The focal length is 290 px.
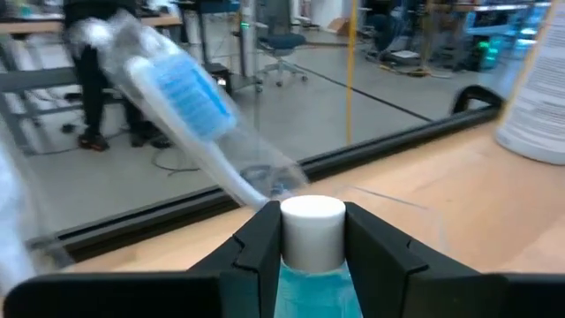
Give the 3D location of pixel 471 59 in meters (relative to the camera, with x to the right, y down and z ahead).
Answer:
(2.564, -1.400, 3.884)

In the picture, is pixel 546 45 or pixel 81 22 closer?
pixel 546 45

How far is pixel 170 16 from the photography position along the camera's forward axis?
6.954 ft

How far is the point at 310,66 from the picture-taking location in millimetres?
4096

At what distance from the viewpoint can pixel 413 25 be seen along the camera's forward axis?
4051mm

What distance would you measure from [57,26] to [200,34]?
3.942ft

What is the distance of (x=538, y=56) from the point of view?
0.32 metres

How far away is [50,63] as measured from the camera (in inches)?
93.61

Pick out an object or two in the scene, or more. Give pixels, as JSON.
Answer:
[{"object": "white cap", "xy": [311, 231]}]

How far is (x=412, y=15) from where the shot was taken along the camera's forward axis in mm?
3982

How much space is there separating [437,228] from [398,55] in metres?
4.29

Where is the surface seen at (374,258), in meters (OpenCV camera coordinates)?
(0.024, 0.026, 0.076)

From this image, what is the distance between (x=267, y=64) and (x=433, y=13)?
2284 mm

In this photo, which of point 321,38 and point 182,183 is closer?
point 182,183

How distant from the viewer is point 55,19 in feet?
5.77

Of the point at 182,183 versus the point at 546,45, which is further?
the point at 182,183

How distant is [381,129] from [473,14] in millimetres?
2617

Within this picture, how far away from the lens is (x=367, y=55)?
14.742 feet
